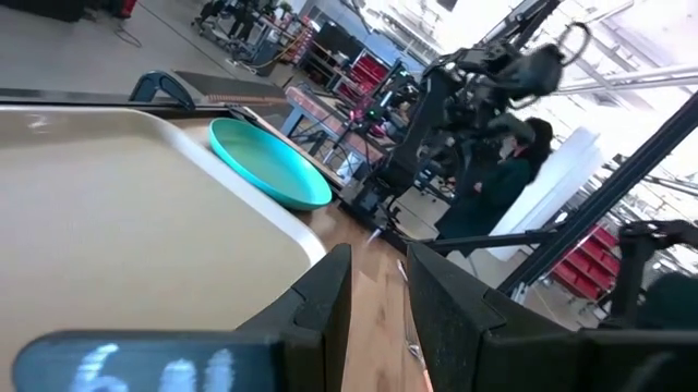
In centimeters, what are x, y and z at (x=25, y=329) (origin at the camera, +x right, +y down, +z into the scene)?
(-20.3, 8.1, 21.8)

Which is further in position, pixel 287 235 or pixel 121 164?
pixel 287 235

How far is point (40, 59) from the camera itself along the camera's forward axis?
2226mm

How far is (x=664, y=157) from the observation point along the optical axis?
0.609 meters

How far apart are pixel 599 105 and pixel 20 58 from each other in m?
5.752

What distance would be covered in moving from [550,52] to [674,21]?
14.733ft

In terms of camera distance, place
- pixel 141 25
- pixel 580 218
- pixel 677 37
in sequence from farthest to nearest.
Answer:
pixel 141 25 → pixel 677 37 → pixel 580 218

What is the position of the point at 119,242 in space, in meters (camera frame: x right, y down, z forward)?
(-0.210, 0.039, 0.317)

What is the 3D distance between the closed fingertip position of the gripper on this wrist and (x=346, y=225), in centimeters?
59.7

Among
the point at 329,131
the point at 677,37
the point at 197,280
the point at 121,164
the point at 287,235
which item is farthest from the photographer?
the point at 677,37

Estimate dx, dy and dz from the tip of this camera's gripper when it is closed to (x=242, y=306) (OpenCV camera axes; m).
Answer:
(-0.117, 0.087, 0.238)

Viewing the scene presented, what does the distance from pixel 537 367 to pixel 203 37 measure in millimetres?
5759

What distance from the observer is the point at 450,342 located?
7.2cm

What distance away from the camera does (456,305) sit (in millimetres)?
69

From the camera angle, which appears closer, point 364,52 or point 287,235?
point 287,235

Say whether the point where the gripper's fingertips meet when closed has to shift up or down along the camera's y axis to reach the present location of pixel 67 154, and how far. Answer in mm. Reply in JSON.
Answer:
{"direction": "up", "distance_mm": 67}

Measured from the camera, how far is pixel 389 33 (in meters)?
4.670

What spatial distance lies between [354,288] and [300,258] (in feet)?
0.319

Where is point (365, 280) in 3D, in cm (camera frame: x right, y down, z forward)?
(2.3, 13.0, 56.8)

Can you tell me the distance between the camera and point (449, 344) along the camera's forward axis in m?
0.073

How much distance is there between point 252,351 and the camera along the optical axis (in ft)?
0.116

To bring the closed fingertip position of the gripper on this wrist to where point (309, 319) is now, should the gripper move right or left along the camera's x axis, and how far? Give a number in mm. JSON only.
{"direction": "left", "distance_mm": 17}

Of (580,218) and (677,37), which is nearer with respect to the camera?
(580,218)

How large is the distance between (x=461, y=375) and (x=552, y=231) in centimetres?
77.7

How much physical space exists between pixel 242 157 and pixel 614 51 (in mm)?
5147

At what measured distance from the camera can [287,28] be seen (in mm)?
4776

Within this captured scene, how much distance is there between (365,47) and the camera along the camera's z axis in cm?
469.8
